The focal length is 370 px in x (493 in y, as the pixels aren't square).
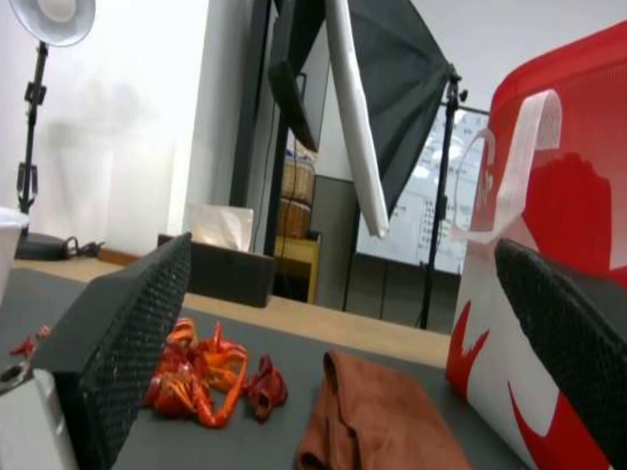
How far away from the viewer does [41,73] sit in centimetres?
74.5

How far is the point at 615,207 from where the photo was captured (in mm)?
277

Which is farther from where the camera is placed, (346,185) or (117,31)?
(346,185)

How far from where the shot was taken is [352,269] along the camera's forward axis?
9.252 feet

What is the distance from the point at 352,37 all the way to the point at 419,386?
78.9 cm

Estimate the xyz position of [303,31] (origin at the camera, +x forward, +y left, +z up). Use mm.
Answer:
(964, 28, 406)

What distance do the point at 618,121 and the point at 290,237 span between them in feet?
7.428

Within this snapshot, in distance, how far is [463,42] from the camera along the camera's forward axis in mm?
2639

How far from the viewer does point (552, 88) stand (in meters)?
0.343

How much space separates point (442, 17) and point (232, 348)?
276.0 cm

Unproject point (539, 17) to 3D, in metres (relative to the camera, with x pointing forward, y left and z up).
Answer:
(2.577, -1.602, 1.159)

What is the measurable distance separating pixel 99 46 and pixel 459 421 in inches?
39.33

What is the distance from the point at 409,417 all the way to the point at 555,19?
3.024m

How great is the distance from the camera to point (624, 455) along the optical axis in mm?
78

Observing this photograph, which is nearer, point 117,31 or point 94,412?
point 94,412

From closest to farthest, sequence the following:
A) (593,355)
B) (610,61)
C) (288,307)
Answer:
1. (593,355)
2. (610,61)
3. (288,307)

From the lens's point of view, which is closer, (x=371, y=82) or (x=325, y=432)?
(x=325, y=432)

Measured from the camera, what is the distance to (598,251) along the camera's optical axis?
0.285 metres

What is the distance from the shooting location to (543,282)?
0.333 feet

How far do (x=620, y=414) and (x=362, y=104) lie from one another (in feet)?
3.123

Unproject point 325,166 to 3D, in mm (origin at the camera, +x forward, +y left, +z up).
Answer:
(2876, -94, 402)

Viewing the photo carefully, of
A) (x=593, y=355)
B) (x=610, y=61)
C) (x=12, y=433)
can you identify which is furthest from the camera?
(x=610, y=61)

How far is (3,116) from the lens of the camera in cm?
92.4
